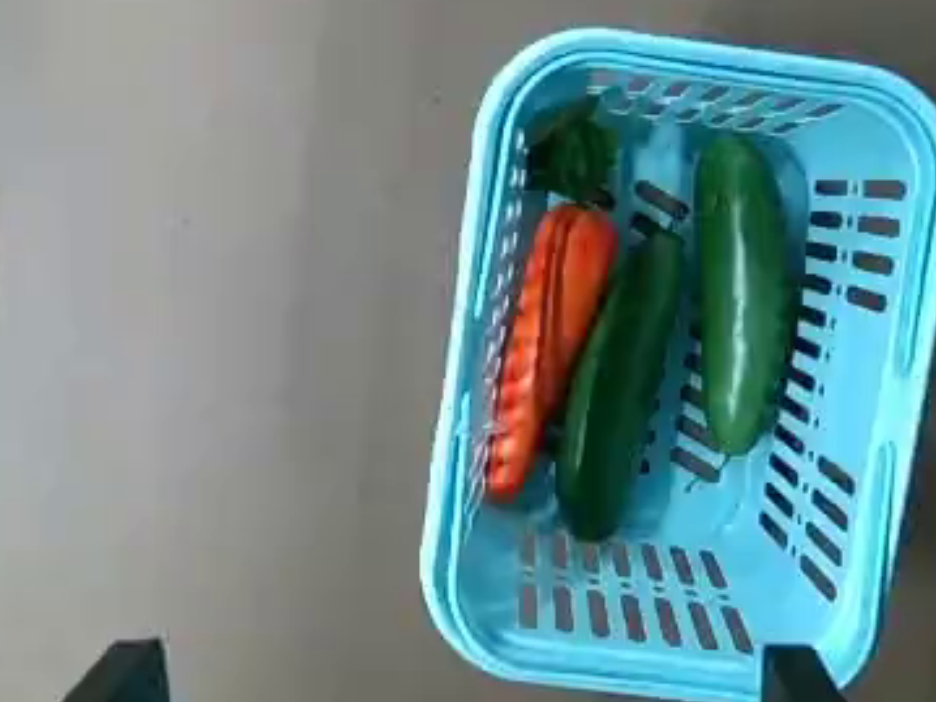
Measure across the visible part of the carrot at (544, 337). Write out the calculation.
Actual size ≈ 16.6 cm
Edges: (492, 494), (587, 209)
Size in pixels = √((587 - 492)² + (494 - 209)²) = 300 px
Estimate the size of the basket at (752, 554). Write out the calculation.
Actual size ≈ 27.1 cm
Edges: (645, 695), (732, 48)
Size in pixels = √((732 - 645)² + (695 - 48)²) = 653 px
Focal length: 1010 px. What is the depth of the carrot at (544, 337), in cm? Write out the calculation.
Depth = focal length × actual size / size in pixels = 1010 × 16.6 / 300 = 55.9 cm
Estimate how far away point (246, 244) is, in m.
0.560
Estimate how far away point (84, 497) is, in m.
0.577
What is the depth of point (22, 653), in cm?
58.7
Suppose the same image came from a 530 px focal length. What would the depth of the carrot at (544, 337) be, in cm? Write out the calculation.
Depth = focal length × actual size / size in pixels = 530 × 16.6 / 300 = 29.3 cm
